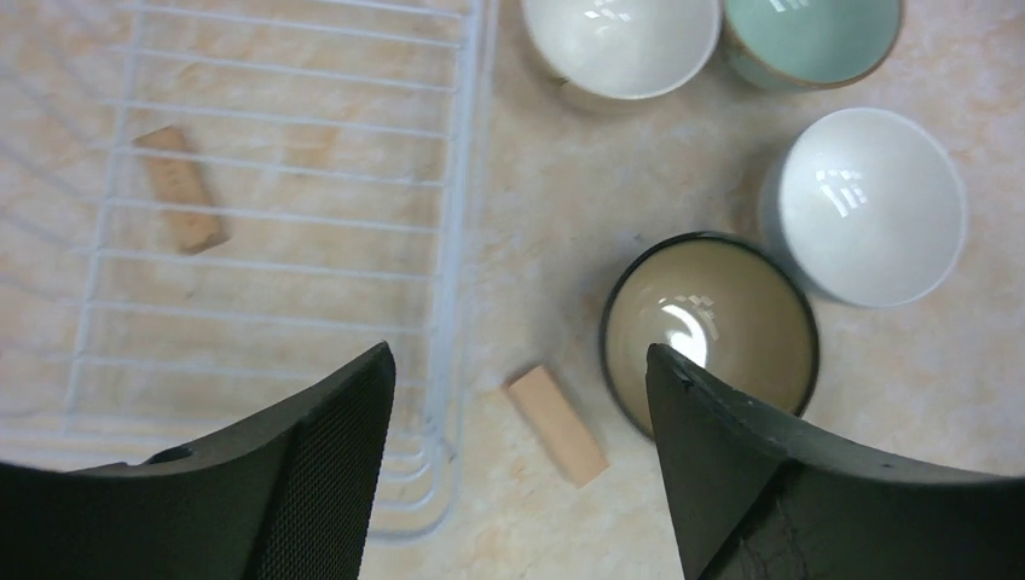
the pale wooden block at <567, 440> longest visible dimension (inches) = 2.9
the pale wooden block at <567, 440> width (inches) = 1.0
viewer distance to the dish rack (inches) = 13.4
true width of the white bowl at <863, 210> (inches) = 4.6
